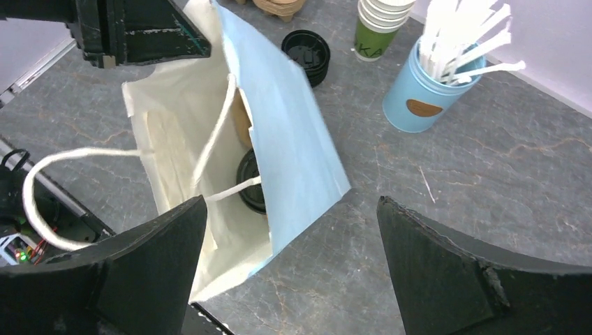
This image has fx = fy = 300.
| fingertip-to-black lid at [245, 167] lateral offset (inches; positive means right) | -2.5 |
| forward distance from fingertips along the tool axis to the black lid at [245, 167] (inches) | 6.6 |
